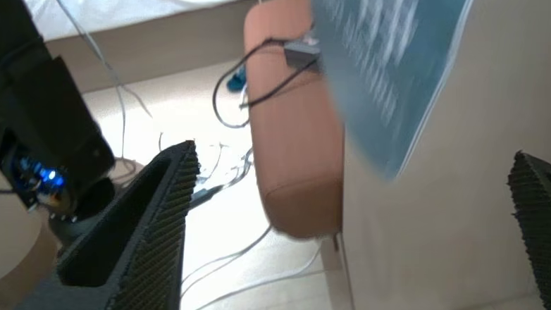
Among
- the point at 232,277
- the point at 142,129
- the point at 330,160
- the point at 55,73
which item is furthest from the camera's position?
the point at 142,129

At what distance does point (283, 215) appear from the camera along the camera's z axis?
2.459ft

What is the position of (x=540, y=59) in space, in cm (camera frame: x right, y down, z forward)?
(40.0, -14.5, 65.3)

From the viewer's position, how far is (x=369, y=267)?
2.795 ft

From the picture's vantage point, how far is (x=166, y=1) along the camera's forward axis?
187.4 cm

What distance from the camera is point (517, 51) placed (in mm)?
641

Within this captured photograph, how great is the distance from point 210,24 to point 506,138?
4.909 ft

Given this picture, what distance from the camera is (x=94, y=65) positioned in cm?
202.3

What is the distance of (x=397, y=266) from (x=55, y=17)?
1654 mm

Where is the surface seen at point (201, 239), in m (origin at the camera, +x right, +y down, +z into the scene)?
(-0.208, 0.243, 1.298)

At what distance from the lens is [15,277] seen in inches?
46.49

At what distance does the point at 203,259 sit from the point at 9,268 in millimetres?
478

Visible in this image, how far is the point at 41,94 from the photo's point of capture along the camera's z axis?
1.216 feet

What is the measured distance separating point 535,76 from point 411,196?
0.273 metres

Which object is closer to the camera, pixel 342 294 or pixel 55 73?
pixel 55 73

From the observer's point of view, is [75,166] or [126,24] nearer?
[75,166]

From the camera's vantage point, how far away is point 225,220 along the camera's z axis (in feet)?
4.335

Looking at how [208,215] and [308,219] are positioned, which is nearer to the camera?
[308,219]

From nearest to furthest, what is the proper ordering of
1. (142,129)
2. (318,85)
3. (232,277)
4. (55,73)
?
(55,73)
(318,85)
(232,277)
(142,129)

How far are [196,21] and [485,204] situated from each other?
1.505 m

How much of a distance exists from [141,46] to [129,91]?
0.675ft

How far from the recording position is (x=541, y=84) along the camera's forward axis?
0.675 metres

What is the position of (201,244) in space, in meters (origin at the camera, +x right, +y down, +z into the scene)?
(-0.206, 0.253, 1.285)
